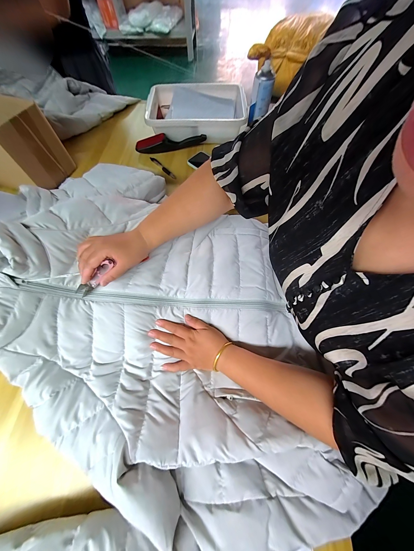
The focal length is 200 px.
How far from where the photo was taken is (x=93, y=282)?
1.200ft

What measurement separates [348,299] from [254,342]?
214mm

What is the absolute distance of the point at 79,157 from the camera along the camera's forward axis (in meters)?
0.68

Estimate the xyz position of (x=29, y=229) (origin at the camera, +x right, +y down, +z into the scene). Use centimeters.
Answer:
(-29.7, -7.8, 32.6)

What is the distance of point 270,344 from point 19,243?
0.47m

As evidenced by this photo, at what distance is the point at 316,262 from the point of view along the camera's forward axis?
9.62 inches

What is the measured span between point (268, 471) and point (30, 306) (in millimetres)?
465

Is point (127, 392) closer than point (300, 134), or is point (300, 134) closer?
point (300, 134)

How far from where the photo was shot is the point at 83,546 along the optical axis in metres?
0.24

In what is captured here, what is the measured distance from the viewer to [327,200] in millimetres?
217

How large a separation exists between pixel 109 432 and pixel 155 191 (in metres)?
0.51

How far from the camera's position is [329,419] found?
242 mm

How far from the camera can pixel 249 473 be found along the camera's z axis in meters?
0.29

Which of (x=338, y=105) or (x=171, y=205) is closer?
(x=338, y=105)

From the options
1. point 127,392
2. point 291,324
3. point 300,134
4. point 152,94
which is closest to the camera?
point 300,134

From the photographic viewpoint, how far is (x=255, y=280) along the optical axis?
0.41 meters

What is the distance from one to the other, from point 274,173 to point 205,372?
14.09 inches

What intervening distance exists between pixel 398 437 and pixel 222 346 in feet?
0.78

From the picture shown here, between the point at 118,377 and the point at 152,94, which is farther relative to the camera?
the point at 152,94

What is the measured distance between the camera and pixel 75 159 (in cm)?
66.6

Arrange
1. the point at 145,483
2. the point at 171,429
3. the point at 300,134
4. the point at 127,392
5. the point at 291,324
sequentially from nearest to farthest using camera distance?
1. the point at 300,134
2. the point at 145,483
3. the point at 171,429
4. the point at 127,392
5. the point at 291,324

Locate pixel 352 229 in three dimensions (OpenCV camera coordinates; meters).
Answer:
(0.147, -0.046, 0.197)

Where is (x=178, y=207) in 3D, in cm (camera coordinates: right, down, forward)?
(-5.2, -12.3, 35.1)
